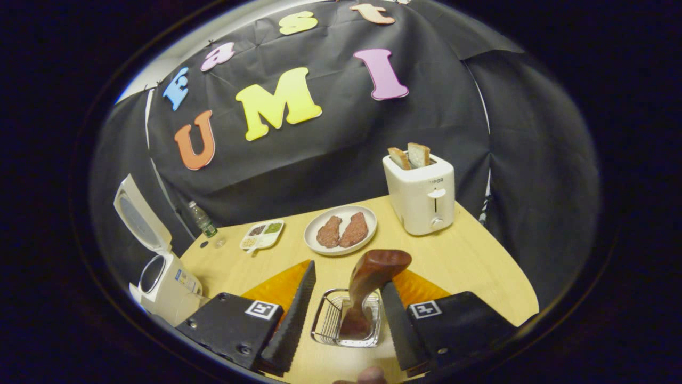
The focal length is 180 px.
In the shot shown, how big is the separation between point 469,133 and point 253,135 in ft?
3.142

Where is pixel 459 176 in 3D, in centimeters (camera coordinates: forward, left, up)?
(64.8, -53.9, 9.8)

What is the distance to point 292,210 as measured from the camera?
2.459ft

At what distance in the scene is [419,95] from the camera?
21.04 inches

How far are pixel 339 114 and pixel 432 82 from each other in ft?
1.489

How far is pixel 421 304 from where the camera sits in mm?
63

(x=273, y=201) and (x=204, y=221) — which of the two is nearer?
(x=204, y=221)

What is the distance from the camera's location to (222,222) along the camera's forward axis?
2.483ft

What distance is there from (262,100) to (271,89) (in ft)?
0.226

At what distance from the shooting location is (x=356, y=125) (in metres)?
0.607

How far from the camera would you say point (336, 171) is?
2.237 feet

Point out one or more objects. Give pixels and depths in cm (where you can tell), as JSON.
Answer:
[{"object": "wooden spoon", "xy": [371, 282], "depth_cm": 9.7}, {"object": "wire chopstick holder", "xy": [327, 320]}]

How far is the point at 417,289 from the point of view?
0.086 metres

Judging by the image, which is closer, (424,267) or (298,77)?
(424,267)

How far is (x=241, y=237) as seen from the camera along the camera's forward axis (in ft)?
1.830

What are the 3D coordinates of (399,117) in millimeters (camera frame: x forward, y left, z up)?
(585, -226, 349)

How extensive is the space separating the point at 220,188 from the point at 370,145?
0.731m

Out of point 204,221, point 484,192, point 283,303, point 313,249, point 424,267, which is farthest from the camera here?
point 484,192
